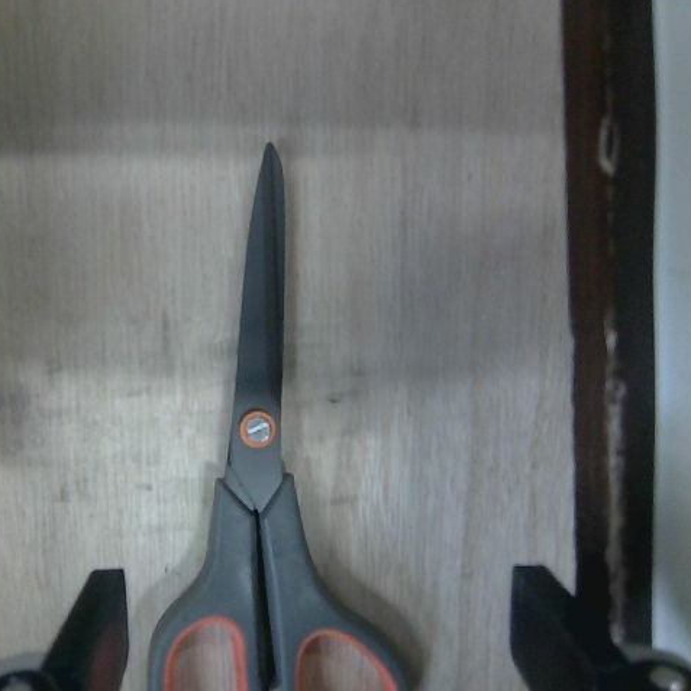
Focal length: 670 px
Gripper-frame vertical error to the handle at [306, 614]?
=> down: 2.5cm
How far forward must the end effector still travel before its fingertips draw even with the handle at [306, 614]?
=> 3.3cm
